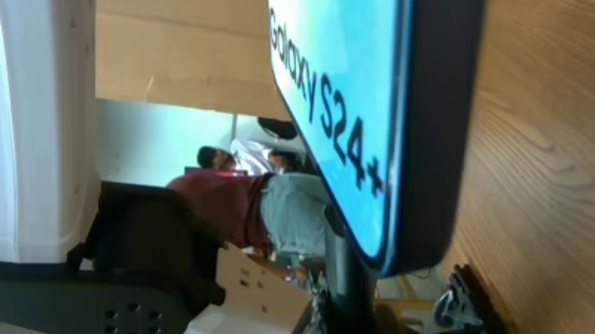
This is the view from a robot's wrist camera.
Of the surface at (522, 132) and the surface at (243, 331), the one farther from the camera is the surface at (522, 132).
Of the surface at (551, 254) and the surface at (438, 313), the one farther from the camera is the surface at (438, 313).
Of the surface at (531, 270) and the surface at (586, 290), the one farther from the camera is the surface at (531, 270).
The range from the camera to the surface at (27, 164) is 0.250 m.
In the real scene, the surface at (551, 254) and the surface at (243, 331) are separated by 0.299 m, point to point.
